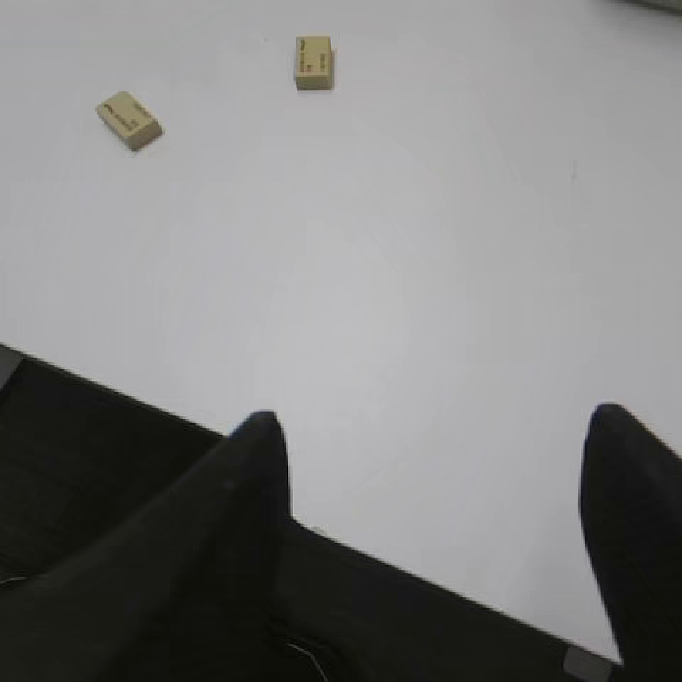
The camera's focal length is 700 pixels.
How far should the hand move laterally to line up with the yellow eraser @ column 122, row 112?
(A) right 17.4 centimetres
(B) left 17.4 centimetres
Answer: (B)
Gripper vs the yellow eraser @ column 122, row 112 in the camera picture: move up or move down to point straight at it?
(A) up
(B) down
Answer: (A)
